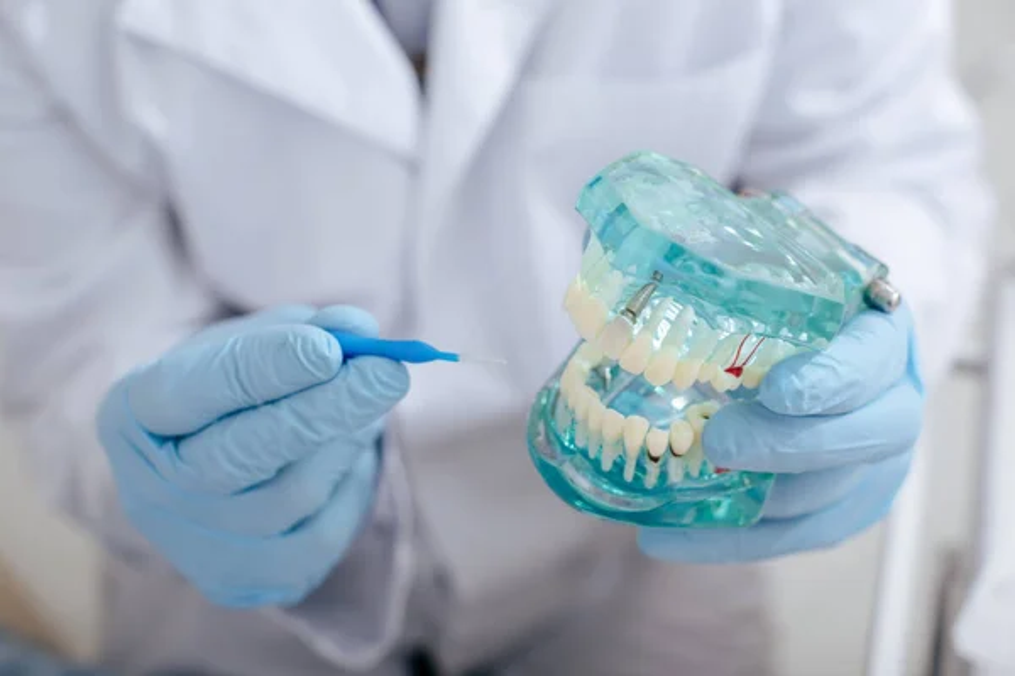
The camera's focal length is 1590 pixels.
the blue latex glove @ (x=254, y=450) how wide
[cm] Reply in plain English. Answer: A grasp on the blue latex glove @ (x=254, y=450) requires a jaw opening of about 9.6 centimetres.
the blue brush handle how wide
[cm] Reply in plain English. Answer: A grasp on the blue brush handle requires a jaw opening of about 0.5 centimetres.
What is the real-world size of the transparent jaw model @ (x=684, y=338) at its longest, in cm? Reply in plain English. Answer: The maximum extent of the transparent jaw model @ (x=684, y=338) is roughly 9.6 centimetres.
How far apart, point to point, are the transparent jaw model @ (x=684, y=338) and the blue brush handle @ (x=391, y=348), in cm? Reply in plain English. Answer: Between the transparent jaw model @ (x=684, y=338) and the blue brush handle @ (x=391, y=348), the distance is 8.0 centimetres.
